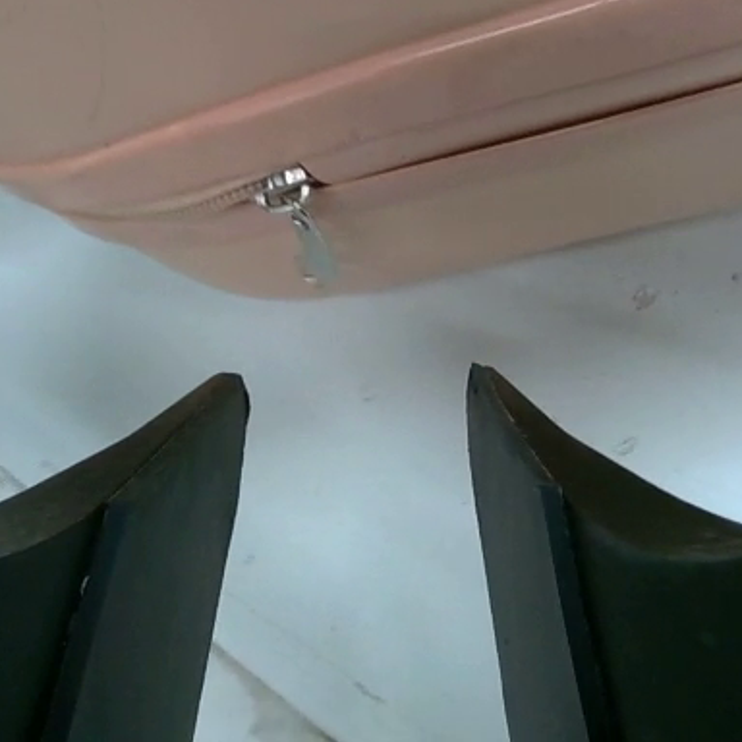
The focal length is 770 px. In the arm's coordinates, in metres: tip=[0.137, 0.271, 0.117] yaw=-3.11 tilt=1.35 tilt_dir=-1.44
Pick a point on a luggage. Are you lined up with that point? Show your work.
Luggage: pixel (294, 58)
Where the gripper would land if lowered vertically: (501, 484)
Offset right in the picture ≈ 0.009 m, ignoring height (the point only appears left of the landing spot because of the viewpoint)
Offset up in the picture ≈ 0.044 m
Picture right, in the arm's axes = (cos(yaw), sin(yaw)) = (cos(-3.11), sin(-3.11)) = (-1.000, -0.032)
Picture up, in the arm's axes = (-sin(yaw), cos(yaw)) = (0.032, -1.000)
Move = offset right * picture right + offset up * picture up = 0.009 * (-1.000, -0.032) + 0.044 * (0.032, -1.000) = (-0.008, -0.044) m
Goal = tip + move = (0.137, 0.271) + (-0.008, -0.044) = (0.129, 0.227) m
Distance to move = sqrt((-0.008)^2 + (-0.044)^2) = 0.045 m
Lined up (within 0.02 m)? 0.045 >= 0.02, so no
